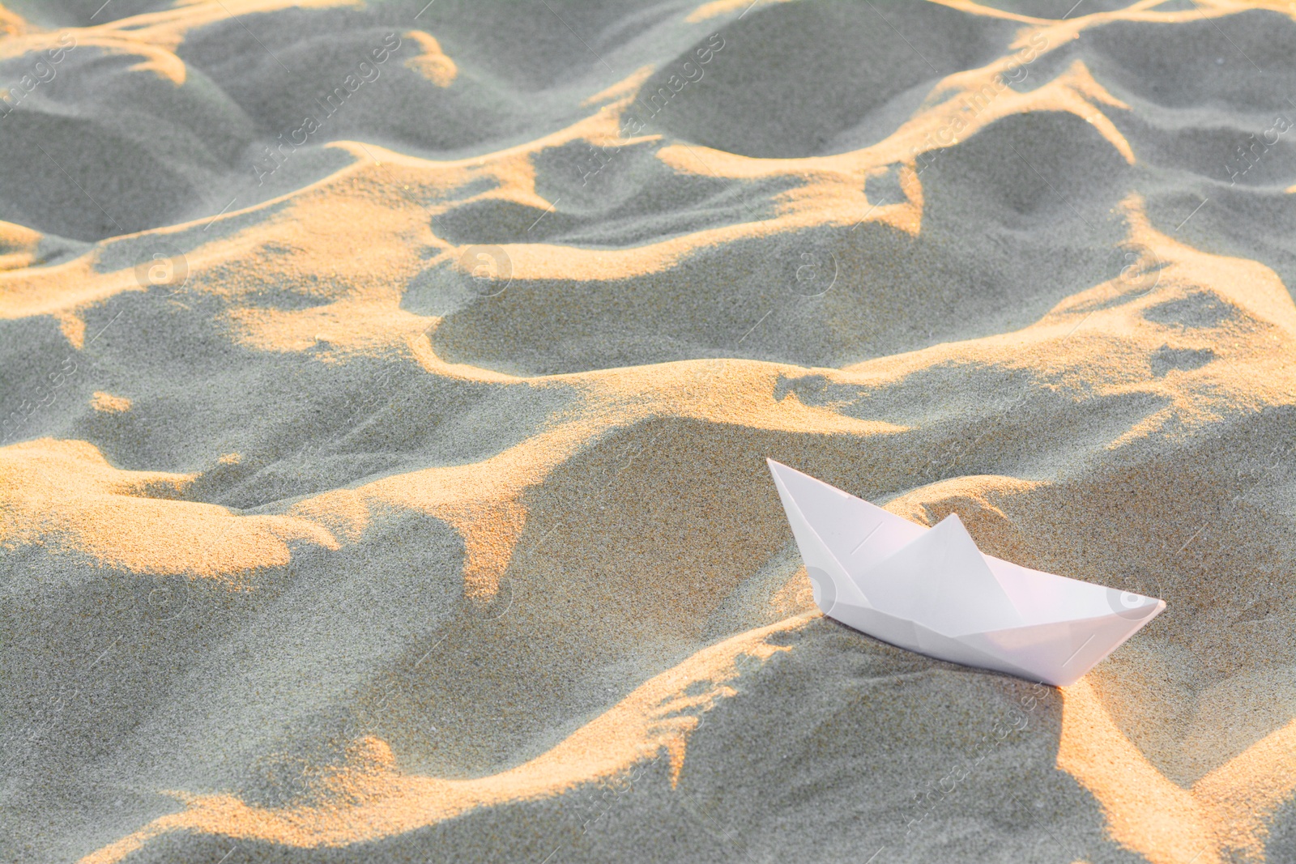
Estimate the camera's range to the folded paper boat @ (950, 589). Roughly is fine. 660 millimeters.
